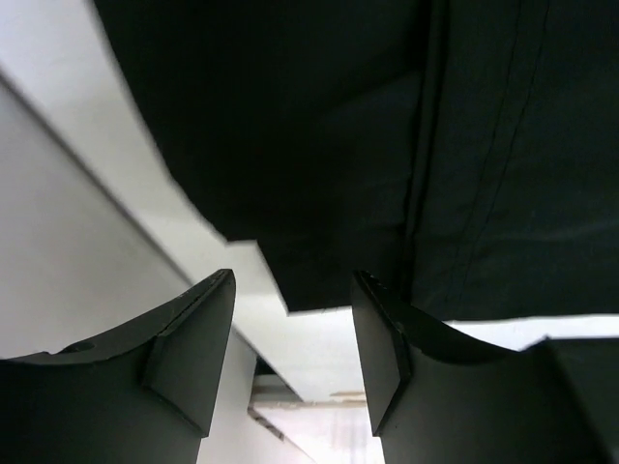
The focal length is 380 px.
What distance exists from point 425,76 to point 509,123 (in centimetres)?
2.8

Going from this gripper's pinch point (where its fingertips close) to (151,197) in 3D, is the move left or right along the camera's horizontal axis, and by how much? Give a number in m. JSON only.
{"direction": "left", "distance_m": 0.061}

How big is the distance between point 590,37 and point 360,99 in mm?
55

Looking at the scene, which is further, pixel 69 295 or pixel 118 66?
pixel 69 295

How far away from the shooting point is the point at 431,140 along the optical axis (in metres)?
0.109

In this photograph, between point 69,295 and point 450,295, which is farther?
point 69,295

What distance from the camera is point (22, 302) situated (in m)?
0.183

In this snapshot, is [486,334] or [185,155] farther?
[486,334]

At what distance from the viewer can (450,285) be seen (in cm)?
15.7

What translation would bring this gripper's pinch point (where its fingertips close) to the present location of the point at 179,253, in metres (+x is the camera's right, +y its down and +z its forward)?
(-0.058, -0.008, 0.042)

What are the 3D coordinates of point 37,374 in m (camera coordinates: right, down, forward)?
(-0.031, 0.016, 0.044)

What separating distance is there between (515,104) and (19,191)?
0.218 metres

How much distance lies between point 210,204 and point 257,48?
0.059 metres

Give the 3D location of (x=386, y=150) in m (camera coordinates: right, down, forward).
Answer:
(0.026, -0.027, 0.115)

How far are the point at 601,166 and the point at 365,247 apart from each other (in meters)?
0.080

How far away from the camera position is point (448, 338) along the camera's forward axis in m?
0.077

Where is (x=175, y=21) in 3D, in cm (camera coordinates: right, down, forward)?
(-3.4, -5.8, 10.0)

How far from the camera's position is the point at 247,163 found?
0.127 m

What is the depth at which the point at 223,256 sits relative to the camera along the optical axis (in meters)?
0.190

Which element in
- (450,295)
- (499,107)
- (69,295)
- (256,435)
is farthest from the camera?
(256,435)

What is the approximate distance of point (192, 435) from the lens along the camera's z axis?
0.323 feet

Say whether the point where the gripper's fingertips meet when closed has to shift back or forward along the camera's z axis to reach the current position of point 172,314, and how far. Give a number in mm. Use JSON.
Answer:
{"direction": "back", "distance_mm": 53}

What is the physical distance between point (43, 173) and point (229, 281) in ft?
0.431

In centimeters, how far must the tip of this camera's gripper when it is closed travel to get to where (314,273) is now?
1.9

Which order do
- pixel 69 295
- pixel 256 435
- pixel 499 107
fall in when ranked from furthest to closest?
pixel 256 435, pixel 69 295, pixel 499 107

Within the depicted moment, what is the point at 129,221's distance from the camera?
245 millimetres

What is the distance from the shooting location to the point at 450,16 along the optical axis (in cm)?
8.8
